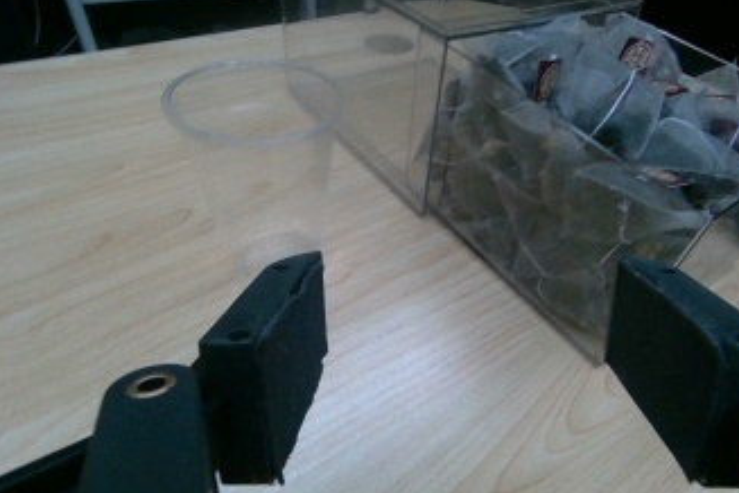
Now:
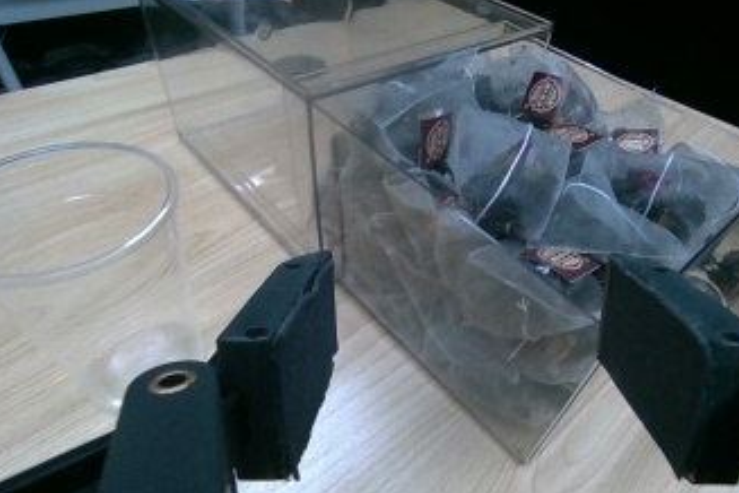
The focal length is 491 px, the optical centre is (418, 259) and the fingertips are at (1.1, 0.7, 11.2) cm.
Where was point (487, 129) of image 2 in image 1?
[594, 74]
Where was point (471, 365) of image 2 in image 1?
[560, 276]
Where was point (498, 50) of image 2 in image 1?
[597, 18]
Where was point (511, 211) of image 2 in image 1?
[615, 136]
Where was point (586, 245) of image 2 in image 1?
[677, 166]
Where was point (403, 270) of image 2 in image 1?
[507, 193]
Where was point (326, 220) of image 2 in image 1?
[436, 154]
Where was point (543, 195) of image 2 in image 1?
[641, 127]
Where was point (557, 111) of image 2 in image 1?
[647, 71]
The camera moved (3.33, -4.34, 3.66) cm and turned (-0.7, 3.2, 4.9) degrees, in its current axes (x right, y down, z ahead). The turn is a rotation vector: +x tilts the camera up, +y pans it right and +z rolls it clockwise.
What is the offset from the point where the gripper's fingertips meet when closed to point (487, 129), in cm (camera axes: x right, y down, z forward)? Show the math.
Match in image 1: (594, 74)
Lens distortion: small
Corrected for the turn = (594, 74) rotated by (0.7, -3.2, -4.9) degrees = (548, 57)
Disparity in y = 57 - 129 = -72 px
Pixels from centre = 57 - 259 = -202 px
Depth = (focal length · move down - pixels from centre · move ahead) / disparity = (491 · (-4.34) - (-202) · 3.66) / (-72) = (-2130.94 - (-739.32)) / (-72) = -1391.62 / (-72) = 19.3 cm
Right of the camera = (x - centre x) · depth / focal length = (487 - 418) · 19.3 / 491 = 2.7 cm
Down from the camera = (y - centre y) · depth / focal length = (129 - 259) · 19.3 / 491 = -5.1 cm
From the fingertips = (right, down, depth) - fingertips = (2.7, -5.1, 19.3) - (1.1, 0.7, 11.2) = (1.6, -5.8, 8.1) cm
If I closed now, would that point be between the fingertips? no
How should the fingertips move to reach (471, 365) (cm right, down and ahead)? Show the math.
Match in image 1: (560, 276)
Lens distortion: small
Corrected for the turn = (560, 276) rotated by (0.7, -3.2, -4.9) degrees = (531, 259)
Disparity in y = 259 - 365 = -106 px
Pixels from centre = 259 - 259 = 0 px
Depth = (focal length · move down - pixels from centre · move ahead) / disparity = (491 · (-4.34) - 0 · 3.66) / (-106) = (-2130.94 - 0) / (-106) = -2130.94 / (-106) = 20.1 cm
Right of the camera = (x - centre x) · depth / focal length = (471 - 418) · 20.1 / 491 = 2.2 cm
Down from the camera = (y - centre y) · depth / focal length = (365 - 259) · 20.1 / 491 = 4.3 cm
From the fingertips = (right, down, depth) - fingertips = (2.2, 4.3, 20.1) - (1.1, 0.7, 11.2) = (1.1, 3.6, 8.9) cm
If I closed now, would that point be between the fingertips? no
